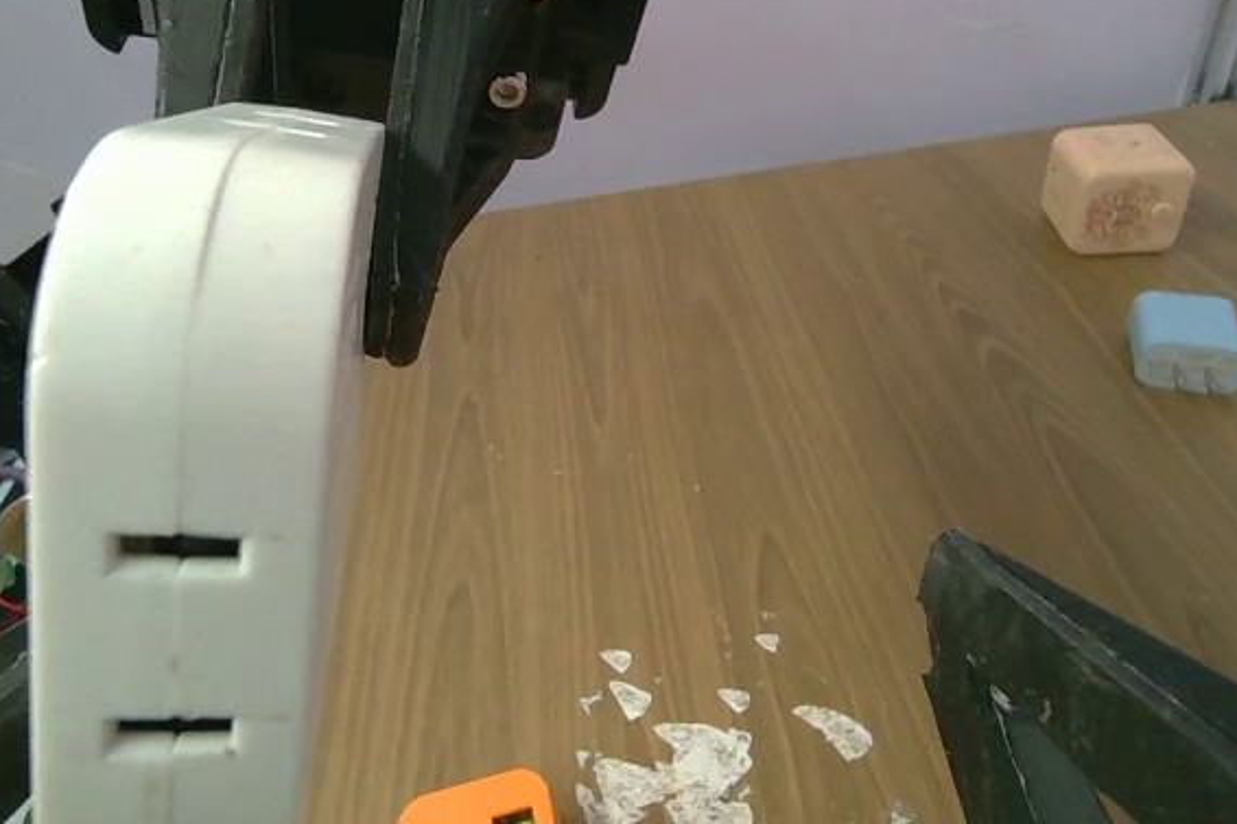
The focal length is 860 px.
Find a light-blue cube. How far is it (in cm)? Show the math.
Position in the image: (1187, 344)
Edge pixels: (1191, 293), (1191, 392)
Apparent size = 392 − 293 = 99 px
Actual size ≈ 4.9 cm
Depth = focal length × actual size / apparent size = 860 × 4.9 / 99 = 42.6 cm
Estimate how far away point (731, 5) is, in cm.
61.8
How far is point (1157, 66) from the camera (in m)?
0.66
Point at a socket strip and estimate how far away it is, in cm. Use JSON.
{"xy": [186, 475], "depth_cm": 4.8}
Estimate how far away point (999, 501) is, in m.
0.36
